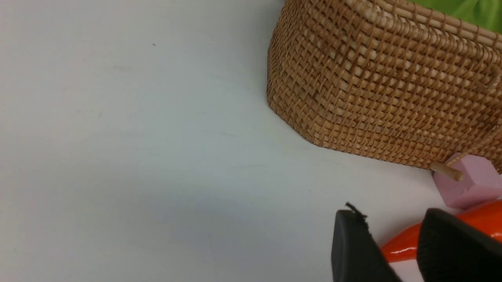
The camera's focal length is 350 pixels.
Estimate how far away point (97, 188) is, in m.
0.222
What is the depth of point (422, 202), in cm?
30.2
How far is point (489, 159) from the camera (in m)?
0.318
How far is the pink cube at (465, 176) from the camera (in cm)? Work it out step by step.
True size ≈ 3.8 cm
Endpoints: (457, 161), (480, 203)
Size in the image = √((480 − 457)² + (203 − 161)²) = 48 px
Depth = focal length × true size ÷ size in the image = 350 × 3.8 ÷ 48 = 27.7 cm
